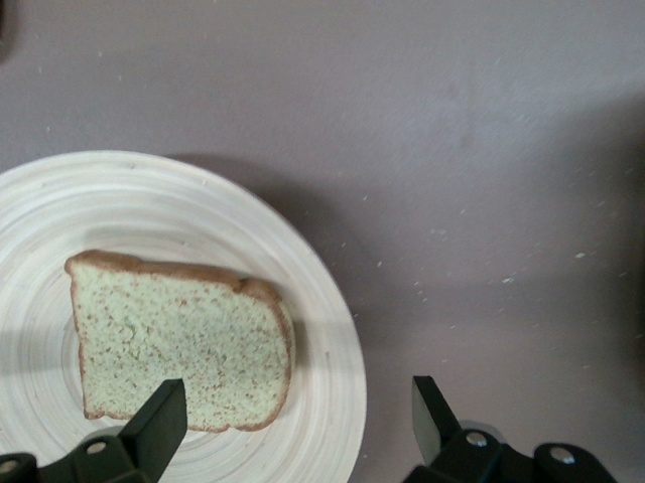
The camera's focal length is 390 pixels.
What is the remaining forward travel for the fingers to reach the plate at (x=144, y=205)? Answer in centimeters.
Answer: About 7.4 cm
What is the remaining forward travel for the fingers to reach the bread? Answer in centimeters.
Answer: About 7.6 cm
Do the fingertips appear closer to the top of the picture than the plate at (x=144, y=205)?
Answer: No
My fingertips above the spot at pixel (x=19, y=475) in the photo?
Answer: Yes
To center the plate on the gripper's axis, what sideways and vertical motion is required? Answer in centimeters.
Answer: Left 9.4 cm, up 7.4 cm
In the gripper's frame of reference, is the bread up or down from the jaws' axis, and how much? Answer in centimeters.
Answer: Up 0.3 cm
